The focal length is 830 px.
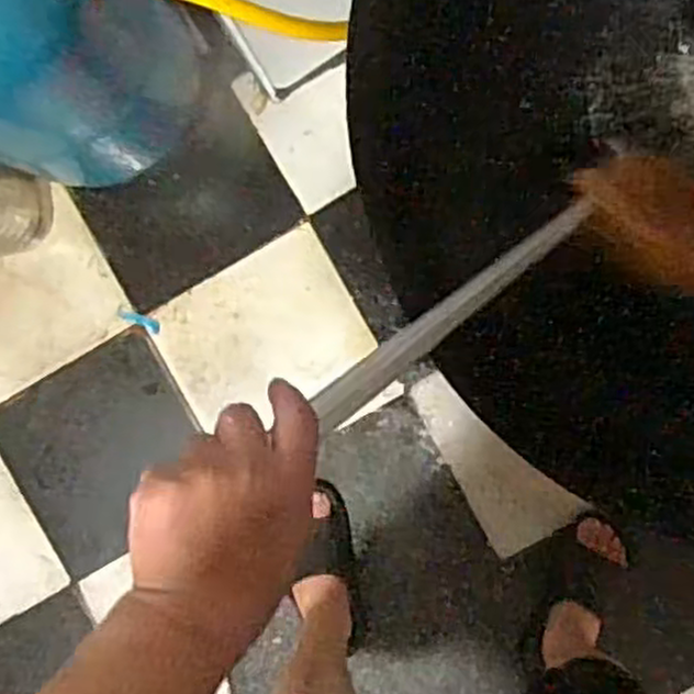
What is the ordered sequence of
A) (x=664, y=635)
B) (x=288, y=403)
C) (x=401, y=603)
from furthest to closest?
(x=401, y=603)
(x=664, y=635)
(x=288, y=403)

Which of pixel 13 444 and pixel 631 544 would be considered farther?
pixel 13 444

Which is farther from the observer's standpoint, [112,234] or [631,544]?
[112,234]

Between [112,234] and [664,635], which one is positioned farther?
[112,234]

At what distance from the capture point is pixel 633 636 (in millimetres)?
1168

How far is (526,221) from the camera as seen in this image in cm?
56.9

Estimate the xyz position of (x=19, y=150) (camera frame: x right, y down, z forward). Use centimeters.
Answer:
(-43.5, -26.1, 114.6)

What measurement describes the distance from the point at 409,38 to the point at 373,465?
0.886 meters

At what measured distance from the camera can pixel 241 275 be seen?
1.259m

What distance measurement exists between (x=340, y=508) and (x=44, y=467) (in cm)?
47.9

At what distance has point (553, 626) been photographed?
118.3 cm

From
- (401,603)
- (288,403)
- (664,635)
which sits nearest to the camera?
(288,403)

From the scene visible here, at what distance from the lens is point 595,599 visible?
117.9cm

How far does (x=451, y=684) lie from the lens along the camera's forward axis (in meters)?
1.249

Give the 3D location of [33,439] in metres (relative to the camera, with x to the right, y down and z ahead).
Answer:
(-0.496, 0.149, 1.351)

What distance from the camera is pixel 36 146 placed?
3.802ft

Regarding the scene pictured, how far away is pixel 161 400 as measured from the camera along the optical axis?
52.23 inches

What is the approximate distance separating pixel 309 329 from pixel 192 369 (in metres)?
0.203

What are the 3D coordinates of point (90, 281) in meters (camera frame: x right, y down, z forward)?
(-0.400, -0.101, 1.335)

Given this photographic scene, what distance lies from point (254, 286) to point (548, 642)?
0.677 meters

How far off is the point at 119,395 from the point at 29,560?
1.026ft

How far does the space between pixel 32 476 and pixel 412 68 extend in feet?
3.496

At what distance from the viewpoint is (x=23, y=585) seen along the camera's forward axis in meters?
1.365
